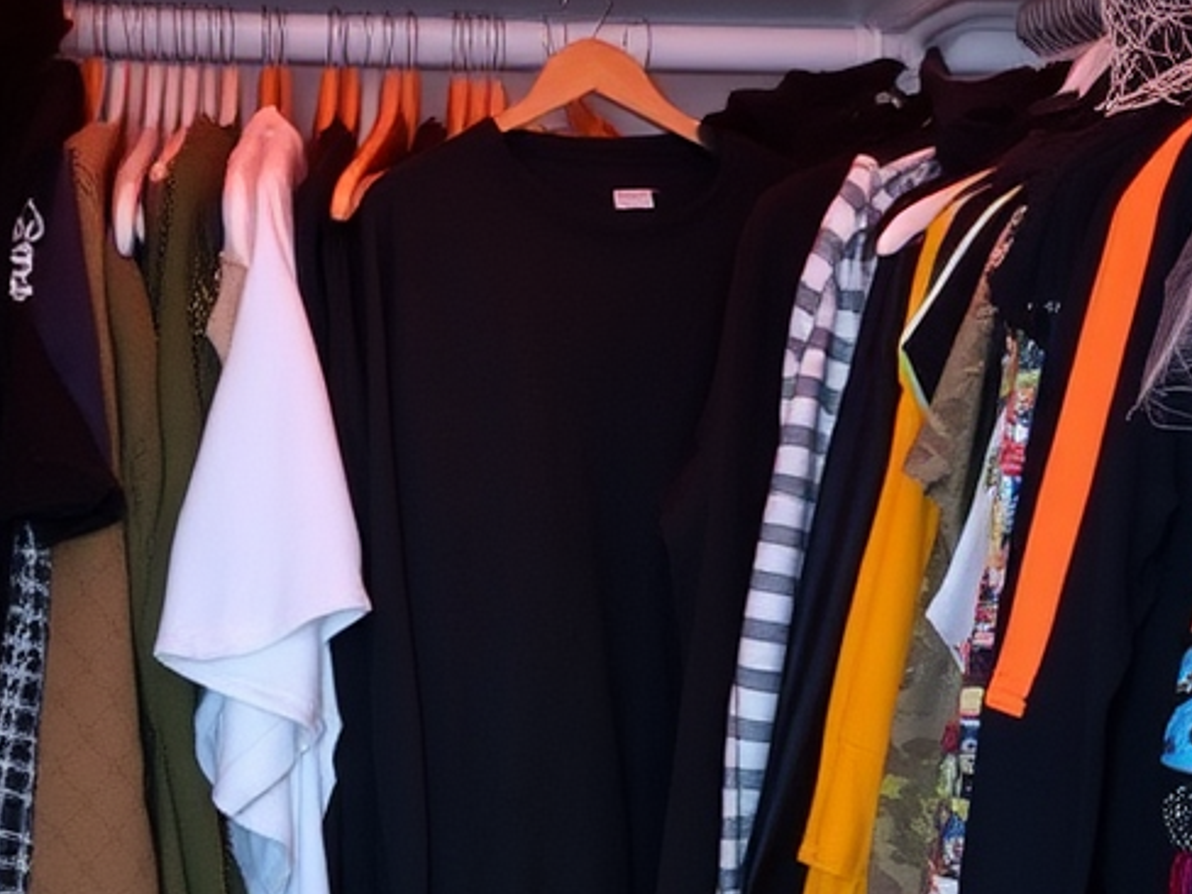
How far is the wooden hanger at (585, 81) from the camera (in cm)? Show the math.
Edge pixels: (499, 117), (700, 129)
Physical size ≈ 17.5 cm
Apparent size = √((700 − 499)² + (129 − 117)²) = 201 px
Focal length ≈ 2420 px
Depth = focal length × physical size ÷ apparent size = 2420 × 17.5 ÷ 201 = 210.7 cm
